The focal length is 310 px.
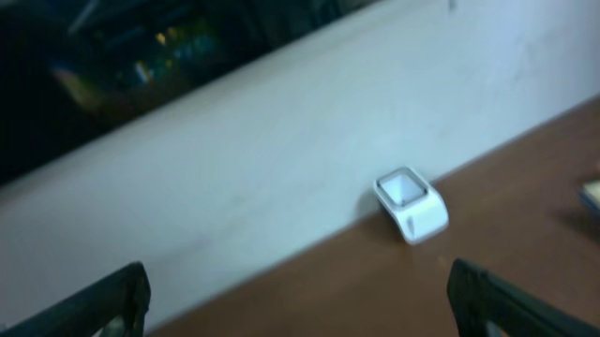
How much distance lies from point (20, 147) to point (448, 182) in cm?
80.1

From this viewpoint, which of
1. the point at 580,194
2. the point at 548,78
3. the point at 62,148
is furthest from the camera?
the point at 548,78

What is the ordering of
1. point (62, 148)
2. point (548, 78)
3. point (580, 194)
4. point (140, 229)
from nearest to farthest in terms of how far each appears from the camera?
point (580, 194), point (62, 148), point (140, 229), point (548, 78)

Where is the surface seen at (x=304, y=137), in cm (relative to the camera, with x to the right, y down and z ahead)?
(0.6, -6.2, 59.1)

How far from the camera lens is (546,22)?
2.028ft

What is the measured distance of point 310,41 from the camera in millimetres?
535

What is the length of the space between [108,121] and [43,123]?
0.319 feet

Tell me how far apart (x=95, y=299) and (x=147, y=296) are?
0.025m

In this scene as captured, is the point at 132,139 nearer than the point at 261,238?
Yes

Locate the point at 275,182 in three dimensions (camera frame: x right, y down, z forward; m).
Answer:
(-0.052, 0.026, 0.610)

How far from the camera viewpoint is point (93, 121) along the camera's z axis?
508 mm

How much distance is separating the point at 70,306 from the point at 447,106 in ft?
2.266

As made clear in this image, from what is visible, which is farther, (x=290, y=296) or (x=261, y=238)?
(x=261, y=238)

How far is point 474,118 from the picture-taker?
25.95 inches

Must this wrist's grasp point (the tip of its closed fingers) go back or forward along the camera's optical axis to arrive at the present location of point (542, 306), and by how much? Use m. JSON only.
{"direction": "back", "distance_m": 0.030}

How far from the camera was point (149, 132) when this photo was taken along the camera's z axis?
53.0 cm

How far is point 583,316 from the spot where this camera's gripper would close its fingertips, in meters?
0.431

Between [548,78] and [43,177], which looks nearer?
[43,177]

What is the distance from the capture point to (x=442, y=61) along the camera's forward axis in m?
0.598

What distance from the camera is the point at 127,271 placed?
0.086 m

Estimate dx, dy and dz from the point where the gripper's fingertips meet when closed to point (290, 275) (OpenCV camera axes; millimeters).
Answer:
(-21, 181, 516)

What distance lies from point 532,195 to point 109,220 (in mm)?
767

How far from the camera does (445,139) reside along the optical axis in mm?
661

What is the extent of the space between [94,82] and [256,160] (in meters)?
0.296

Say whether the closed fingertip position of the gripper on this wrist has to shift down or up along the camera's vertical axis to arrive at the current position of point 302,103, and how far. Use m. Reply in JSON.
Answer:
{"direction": "up", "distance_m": 0.157}

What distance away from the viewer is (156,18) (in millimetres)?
479

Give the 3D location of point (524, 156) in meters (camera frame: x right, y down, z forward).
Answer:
(0.460, -0.026, 0.620)
